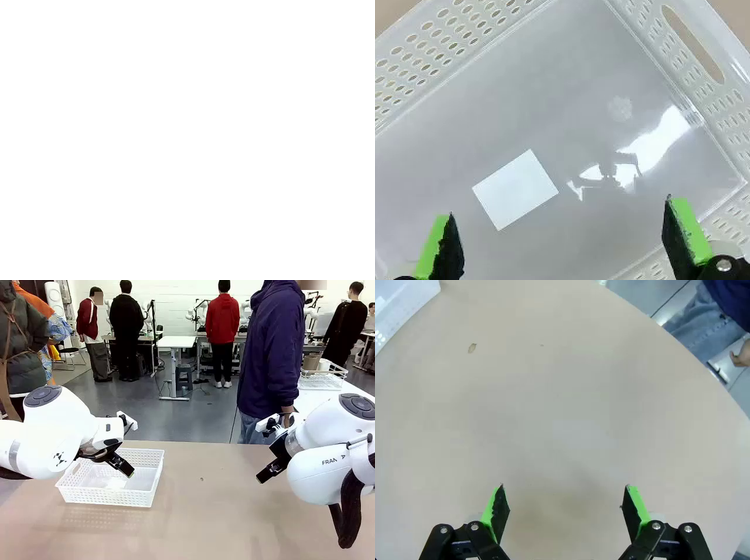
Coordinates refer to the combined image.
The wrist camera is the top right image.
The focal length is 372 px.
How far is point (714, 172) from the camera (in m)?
0.23
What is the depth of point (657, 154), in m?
0.23
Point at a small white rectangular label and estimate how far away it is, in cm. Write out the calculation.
Position in the image: (515, 193)
Edges: (500, 168), (528, 211)
Size in the image = sqrt((528 - 500)^2 + (211 - 168)^2) = 51 px
Actual size: about 3.5 cm
Depth = focal length * actual size / size in the image = 372 * 3.5 / 51 = 25.5 cm
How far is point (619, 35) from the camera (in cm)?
24.8
